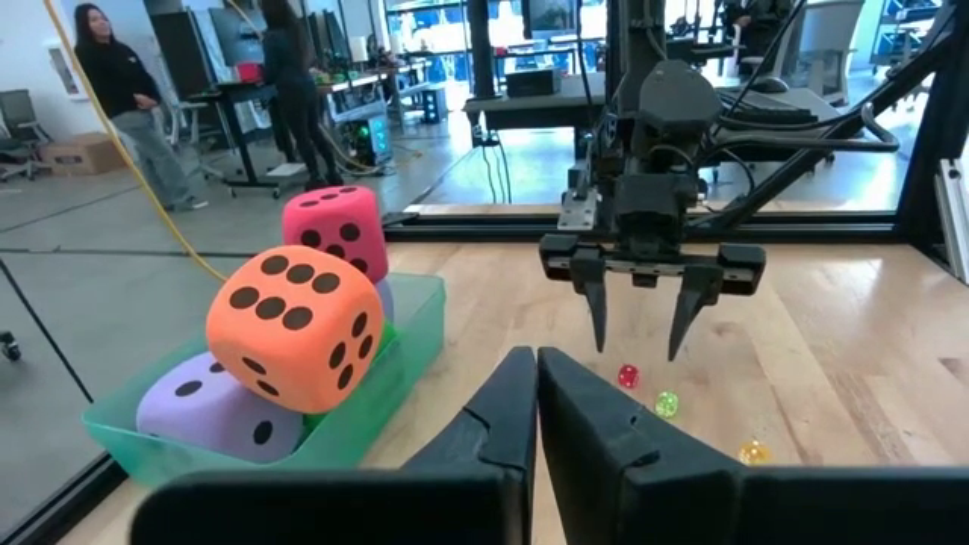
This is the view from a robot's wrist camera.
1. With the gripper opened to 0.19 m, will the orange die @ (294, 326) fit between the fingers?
Yes
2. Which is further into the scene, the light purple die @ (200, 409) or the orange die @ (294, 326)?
The light purple die
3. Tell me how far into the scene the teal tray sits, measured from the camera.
0.332 m
